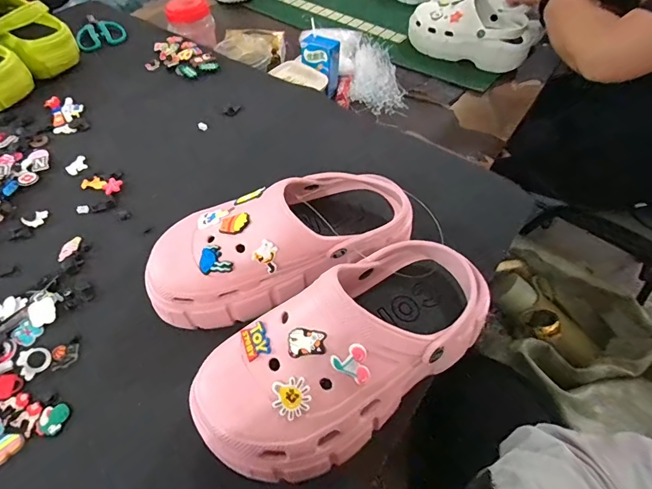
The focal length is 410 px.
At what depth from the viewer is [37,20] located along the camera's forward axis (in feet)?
2.011

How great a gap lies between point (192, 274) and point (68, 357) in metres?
0.158

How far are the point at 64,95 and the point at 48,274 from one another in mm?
352

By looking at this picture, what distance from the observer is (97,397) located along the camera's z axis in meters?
0.359

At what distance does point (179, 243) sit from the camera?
1.145 ft

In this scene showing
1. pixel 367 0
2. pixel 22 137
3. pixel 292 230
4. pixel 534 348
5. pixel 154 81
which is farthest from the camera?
pixel 367 0

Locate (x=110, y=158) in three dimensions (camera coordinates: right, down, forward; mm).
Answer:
(-296, -118, 521)

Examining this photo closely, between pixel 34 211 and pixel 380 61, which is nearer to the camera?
pixel 34 211

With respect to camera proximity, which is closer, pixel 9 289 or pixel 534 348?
pixel 9 289

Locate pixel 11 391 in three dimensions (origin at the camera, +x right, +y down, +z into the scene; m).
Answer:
(-0.283, 0.130, 0.354)

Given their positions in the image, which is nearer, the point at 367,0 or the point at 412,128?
the point at 412,128

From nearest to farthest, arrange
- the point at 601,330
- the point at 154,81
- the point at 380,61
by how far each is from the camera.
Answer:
the point at 154,81 → the point at 601,330 → the point at 380,61

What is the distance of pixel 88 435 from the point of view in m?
0.340

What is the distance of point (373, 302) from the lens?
0.360 meters

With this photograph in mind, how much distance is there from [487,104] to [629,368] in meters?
0.513

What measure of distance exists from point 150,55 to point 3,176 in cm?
33.7

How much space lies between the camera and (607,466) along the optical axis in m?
0.279

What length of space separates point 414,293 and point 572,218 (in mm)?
760

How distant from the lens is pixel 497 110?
31.57 inches

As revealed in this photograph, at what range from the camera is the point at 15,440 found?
33.6 cm

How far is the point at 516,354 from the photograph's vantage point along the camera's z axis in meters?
0.681

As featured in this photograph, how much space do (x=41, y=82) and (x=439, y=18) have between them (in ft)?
2.643

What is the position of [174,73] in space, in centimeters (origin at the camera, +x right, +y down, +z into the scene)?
(-26.1, -29.4, 64.8)
